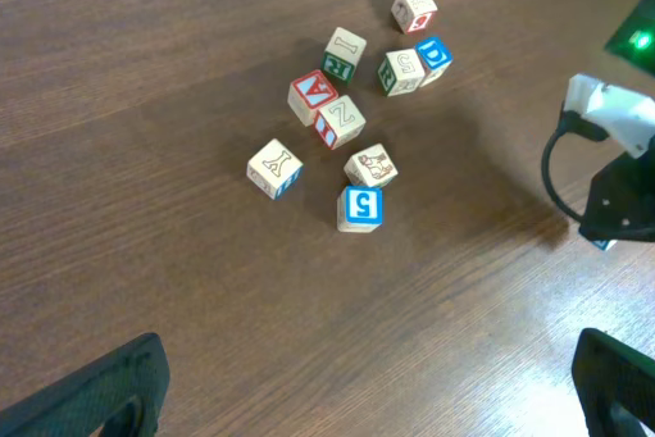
### Wider than 6.8 cm? I mean the block located at (273, 167). Write 1 for yes and 0 for no.
0

### distance camera the block located at (273, 167)
Report lengths in centimetres.
approximately 31.8 cm

